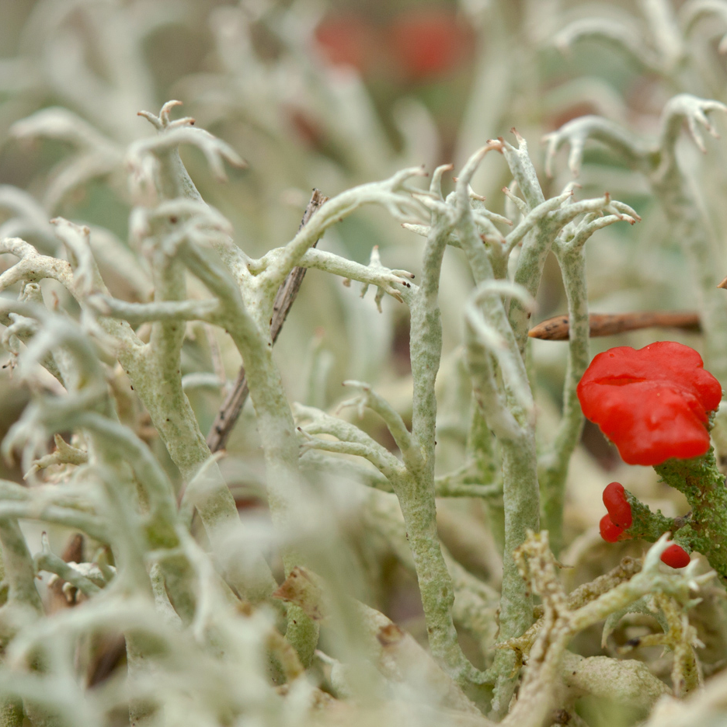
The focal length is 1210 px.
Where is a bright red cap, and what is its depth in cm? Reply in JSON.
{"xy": [651, 401], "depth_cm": 3.8}
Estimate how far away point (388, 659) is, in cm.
3.9
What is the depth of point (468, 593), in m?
0.046
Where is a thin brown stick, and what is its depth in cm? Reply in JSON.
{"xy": [680, 323], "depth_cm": 5.5}
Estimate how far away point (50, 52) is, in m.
0.077
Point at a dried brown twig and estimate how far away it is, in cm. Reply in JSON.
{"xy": [276, 327], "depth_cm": 4.6}
